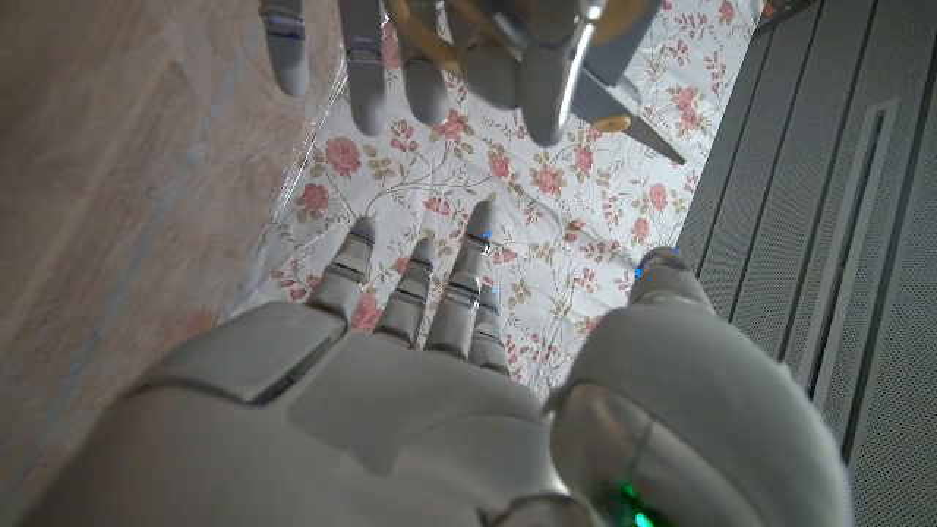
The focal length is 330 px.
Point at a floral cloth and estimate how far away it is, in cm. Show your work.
Pixel: (593, 196)
Edges: (338, 100), (680, 225)
Apparent size = √((680 - 338)² + (225 - 100)²) = 364 px
Real size ≈ 84.0 cm
Distance = focal length · real size / apparent size = 330 · 84.0 / 364 = 76.2 cm
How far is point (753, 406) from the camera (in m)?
0.047
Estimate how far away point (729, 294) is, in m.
1.377
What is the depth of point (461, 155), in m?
0.670
